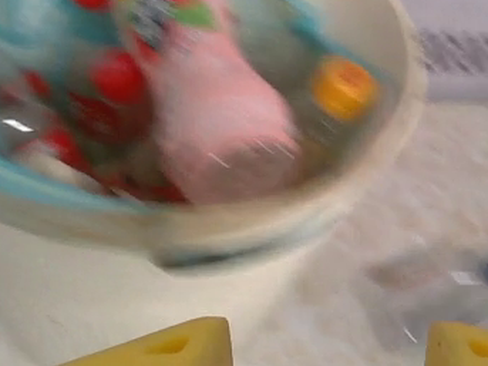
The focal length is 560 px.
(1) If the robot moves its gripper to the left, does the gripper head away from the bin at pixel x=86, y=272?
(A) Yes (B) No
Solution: (B) No
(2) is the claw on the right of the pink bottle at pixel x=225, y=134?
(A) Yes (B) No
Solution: (A) Yes
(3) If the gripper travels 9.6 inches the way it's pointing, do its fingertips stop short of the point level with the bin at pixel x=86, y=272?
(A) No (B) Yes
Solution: (A) No
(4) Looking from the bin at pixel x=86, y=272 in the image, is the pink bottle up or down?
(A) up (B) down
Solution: (A) up
